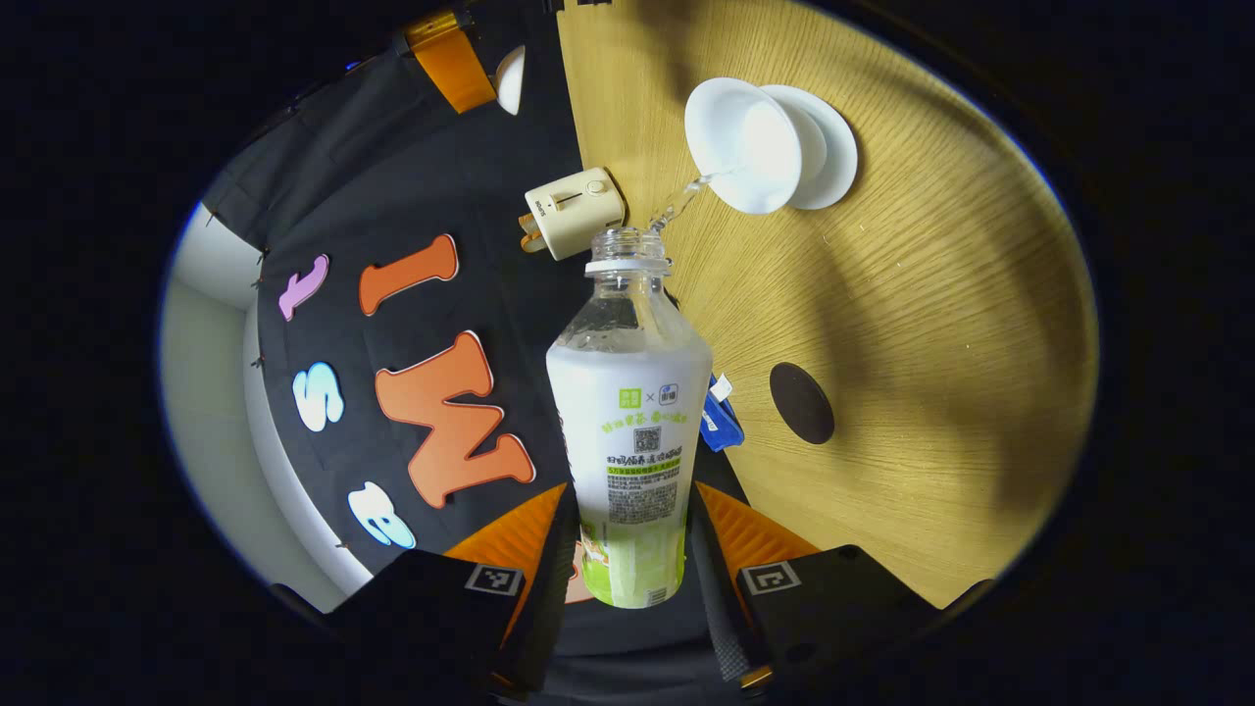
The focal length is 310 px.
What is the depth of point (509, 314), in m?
0.613
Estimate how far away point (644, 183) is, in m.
0.355
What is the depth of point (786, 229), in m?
0.164
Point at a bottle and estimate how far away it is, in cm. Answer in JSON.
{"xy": [629, 359], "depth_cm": 8.5}
